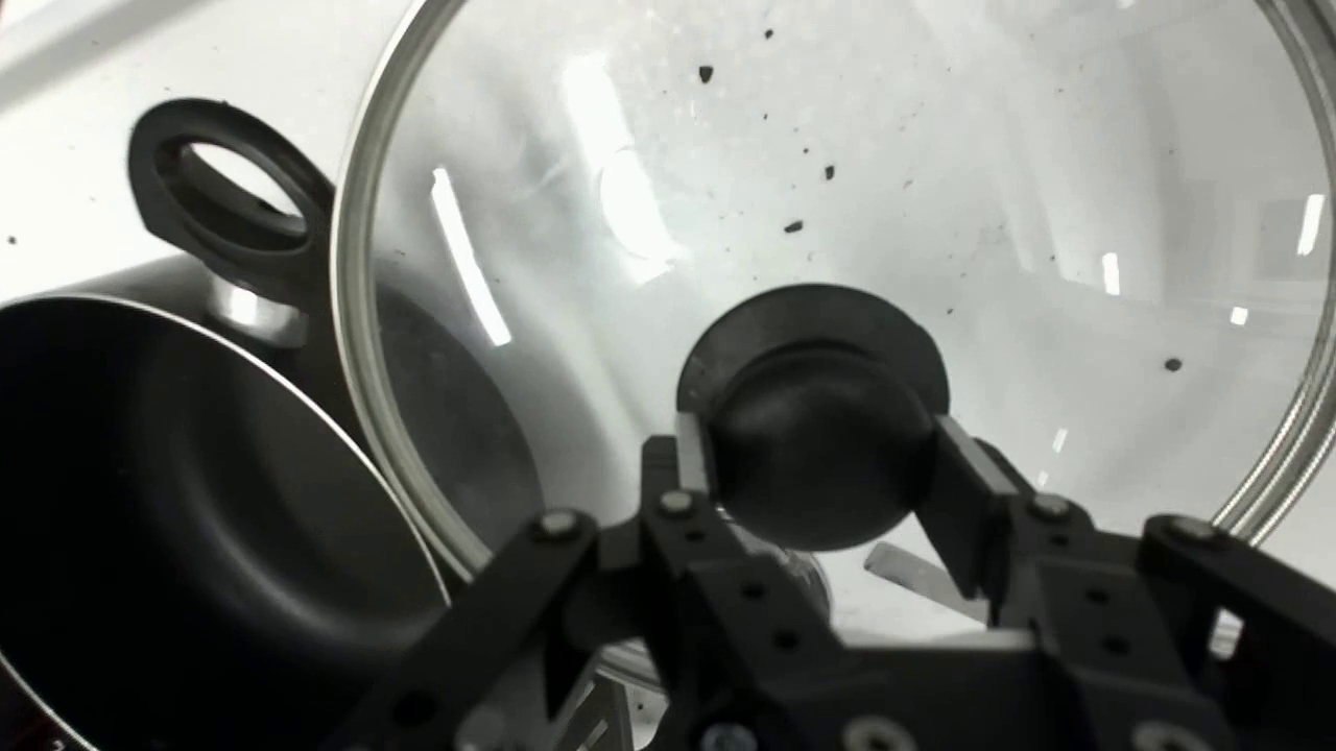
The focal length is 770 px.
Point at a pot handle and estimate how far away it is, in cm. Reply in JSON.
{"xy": [262, 248], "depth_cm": 22.9}
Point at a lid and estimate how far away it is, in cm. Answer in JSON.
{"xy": [1027, 165], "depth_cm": 27.6}
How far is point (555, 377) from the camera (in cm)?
35.0
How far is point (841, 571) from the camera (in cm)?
35.5
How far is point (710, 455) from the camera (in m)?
0.148
